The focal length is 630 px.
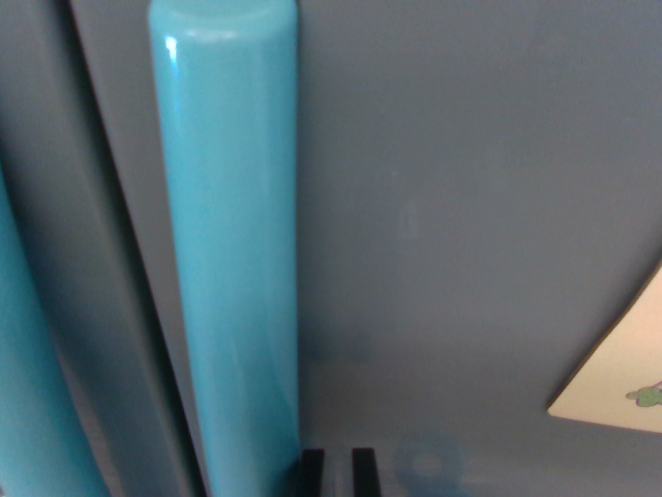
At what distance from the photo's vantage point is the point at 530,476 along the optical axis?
0.172 meters

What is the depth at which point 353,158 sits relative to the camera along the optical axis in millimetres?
108

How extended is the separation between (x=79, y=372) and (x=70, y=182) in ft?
0.159

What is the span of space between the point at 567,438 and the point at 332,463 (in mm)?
61

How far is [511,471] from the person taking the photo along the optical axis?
0.170 metres

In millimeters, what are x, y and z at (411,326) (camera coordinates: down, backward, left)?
(15, -135, -16)

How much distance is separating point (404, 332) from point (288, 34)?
2.71 inches

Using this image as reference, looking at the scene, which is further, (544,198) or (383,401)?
(383,401)

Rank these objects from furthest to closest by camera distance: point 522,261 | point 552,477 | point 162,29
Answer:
point 552,477, point 522,261, point 162,29

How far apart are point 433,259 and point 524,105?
0.034 m

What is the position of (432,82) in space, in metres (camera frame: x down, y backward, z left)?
(-0.027, -0.099, -0.015)

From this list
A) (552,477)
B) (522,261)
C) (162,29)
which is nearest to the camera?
(162,29)

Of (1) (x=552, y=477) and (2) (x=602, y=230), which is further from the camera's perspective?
(1) (x=552, y=477)

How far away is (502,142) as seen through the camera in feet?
0.344

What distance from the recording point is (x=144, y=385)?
14.1cm

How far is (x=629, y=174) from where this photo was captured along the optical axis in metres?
0.108

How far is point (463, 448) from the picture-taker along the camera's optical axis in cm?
16.5

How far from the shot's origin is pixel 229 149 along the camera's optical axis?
0.096m

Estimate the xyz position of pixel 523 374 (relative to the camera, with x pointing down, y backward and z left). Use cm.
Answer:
(2.7, -14.4, -4.3)

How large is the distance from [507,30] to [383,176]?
0.100ft

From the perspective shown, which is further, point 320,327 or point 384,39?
point 320,327

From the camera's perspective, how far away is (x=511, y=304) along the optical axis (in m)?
0.129
